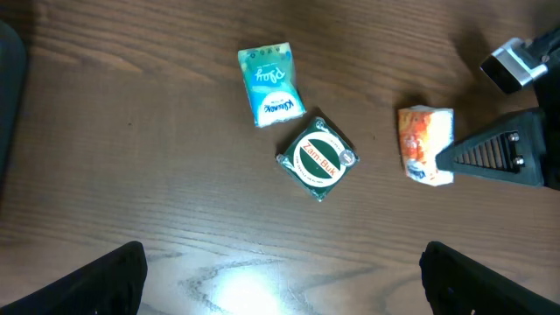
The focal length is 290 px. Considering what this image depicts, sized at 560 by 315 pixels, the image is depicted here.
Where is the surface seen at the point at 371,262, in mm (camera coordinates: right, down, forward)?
(101, 119, 323)

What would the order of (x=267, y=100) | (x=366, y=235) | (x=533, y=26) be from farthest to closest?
(x=533, y=26) > (x=366, y=235) > (x=267, y=100)

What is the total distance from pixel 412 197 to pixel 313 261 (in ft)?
0.446

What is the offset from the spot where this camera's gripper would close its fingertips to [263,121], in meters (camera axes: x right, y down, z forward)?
(-0.018, -0.070, 0.185)

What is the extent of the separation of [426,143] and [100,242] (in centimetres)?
34.6

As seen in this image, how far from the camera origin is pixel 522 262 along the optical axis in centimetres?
34.8

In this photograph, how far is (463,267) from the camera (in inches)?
2.89

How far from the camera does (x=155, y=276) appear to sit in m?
0.294

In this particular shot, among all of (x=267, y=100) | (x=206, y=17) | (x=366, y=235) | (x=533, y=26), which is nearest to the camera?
(x=267, y=100)

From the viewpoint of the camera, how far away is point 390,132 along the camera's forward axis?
32.5 cm

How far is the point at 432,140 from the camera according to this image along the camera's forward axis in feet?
0.922

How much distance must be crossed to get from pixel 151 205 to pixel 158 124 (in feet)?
0.275

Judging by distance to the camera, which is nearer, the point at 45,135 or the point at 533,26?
the point at 45,135

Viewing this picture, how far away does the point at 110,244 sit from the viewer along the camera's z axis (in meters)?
0.289

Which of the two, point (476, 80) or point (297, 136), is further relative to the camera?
point (476, 80)

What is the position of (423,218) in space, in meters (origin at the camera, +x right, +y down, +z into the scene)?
(0.165, 0.070, 0.331)

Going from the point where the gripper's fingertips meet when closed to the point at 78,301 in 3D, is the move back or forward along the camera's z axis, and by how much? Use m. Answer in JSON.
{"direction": "back", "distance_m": 0.025}

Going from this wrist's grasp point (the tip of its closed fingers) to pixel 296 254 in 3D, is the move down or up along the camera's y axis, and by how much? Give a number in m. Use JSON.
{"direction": "down", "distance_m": 0.072}

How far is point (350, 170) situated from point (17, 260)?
35.2cm

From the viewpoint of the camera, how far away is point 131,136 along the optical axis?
291 millimetres

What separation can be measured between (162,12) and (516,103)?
1.393 feet

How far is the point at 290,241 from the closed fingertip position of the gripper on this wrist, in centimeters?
22.4

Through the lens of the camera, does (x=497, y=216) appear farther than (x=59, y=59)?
Yes

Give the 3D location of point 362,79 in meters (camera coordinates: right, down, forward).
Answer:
(0.090, -0.089, 0.320)

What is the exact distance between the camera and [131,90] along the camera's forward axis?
11.43 inches

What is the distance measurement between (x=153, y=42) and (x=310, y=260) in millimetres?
286

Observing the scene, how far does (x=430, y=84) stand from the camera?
331mm
